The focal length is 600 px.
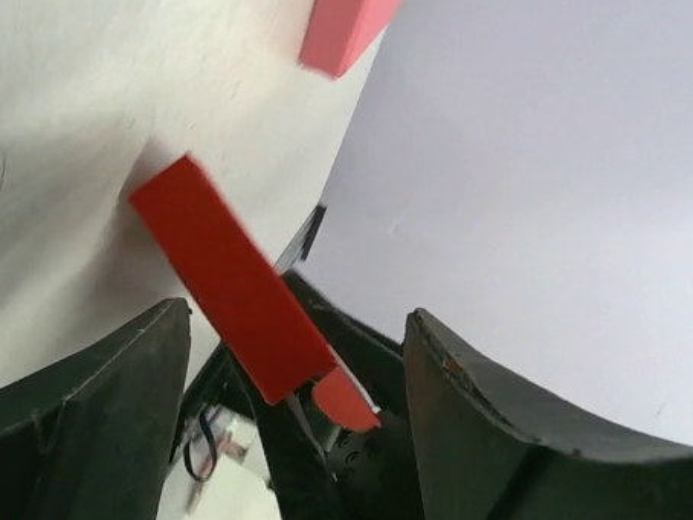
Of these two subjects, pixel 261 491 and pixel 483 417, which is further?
pixel 261 491

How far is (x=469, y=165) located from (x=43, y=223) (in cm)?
65.4

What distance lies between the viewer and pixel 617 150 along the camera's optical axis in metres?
0.70

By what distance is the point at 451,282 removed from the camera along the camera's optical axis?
0.84 meters

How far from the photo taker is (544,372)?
0.86m

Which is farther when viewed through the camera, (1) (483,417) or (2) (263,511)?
(2) (263,511)

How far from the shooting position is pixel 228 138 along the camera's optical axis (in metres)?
0.27

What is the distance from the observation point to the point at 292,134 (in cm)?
40.8

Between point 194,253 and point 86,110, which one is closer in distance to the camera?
point 86,110

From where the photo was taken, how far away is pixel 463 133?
73.6 centimetres

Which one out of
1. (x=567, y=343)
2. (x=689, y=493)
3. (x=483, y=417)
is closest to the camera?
(x=689, y=493)

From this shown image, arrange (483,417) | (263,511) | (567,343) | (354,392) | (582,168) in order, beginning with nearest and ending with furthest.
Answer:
1. (483,417)
2. (354,392)
3. (582,168)
4. (567,343)
5. (263,511)

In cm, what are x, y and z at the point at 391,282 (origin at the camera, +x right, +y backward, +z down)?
(6.3, -86.0, 3.2)

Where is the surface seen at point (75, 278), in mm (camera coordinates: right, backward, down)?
(-85, -183, 6)

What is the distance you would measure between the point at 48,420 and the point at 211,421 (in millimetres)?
539

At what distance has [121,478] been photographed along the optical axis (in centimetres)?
9.9

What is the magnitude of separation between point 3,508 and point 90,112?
0.11m

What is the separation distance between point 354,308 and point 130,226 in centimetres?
70.0

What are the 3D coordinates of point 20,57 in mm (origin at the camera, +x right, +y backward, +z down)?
(-65, -114, -40)

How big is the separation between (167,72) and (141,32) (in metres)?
0.03

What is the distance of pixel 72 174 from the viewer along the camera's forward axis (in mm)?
154

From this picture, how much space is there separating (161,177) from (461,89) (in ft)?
1.93

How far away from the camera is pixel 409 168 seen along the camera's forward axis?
0.77 meters
